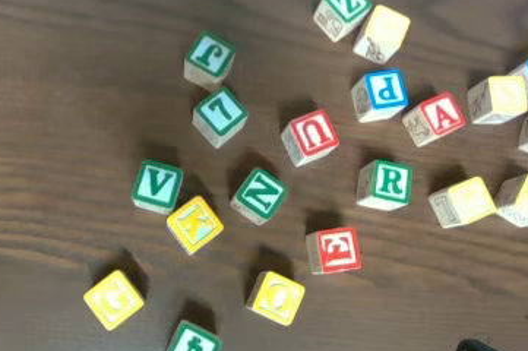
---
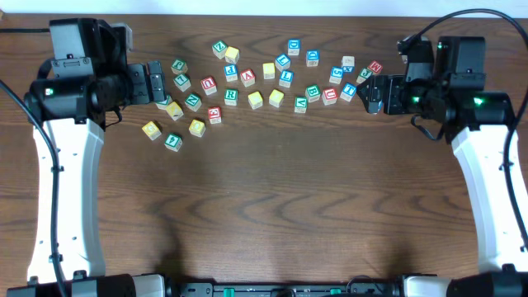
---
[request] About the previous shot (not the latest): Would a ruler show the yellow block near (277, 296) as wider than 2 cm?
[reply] Yes.
